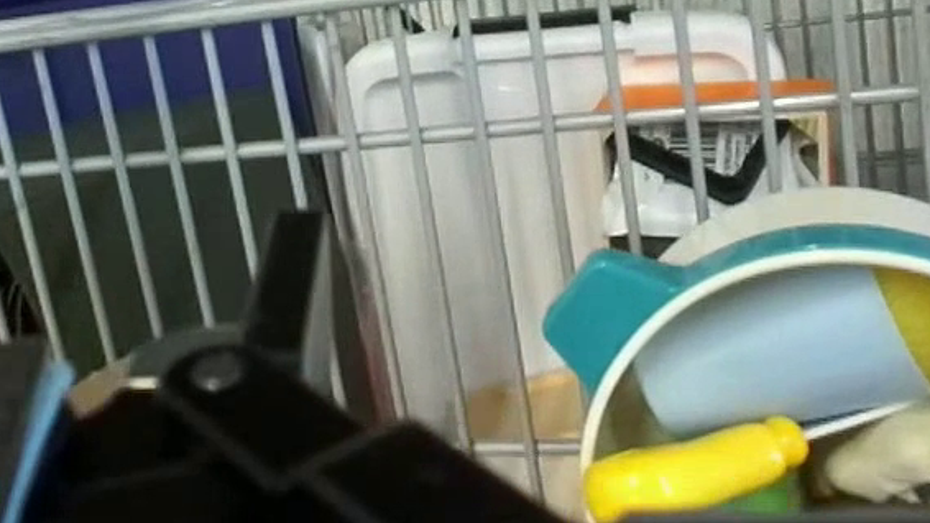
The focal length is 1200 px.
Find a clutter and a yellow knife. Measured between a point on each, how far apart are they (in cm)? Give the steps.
Clutter: pixel (907, 449), depth ≈ 29.1 cm
Yellow knife: pixel (697, 471), depth ≈ 29.7 cm
Offset across the image ≈ 5.0 cm
Depth offset = 29.7 − 29.1 = 0.6 cm
Straight-line distance = √(offset across the image² + depth offset²) = √(5.0² + 0.6²) = 5.0 cm
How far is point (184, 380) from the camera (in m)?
0.115
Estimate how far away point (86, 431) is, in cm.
11.4
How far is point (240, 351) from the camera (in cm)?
12.0
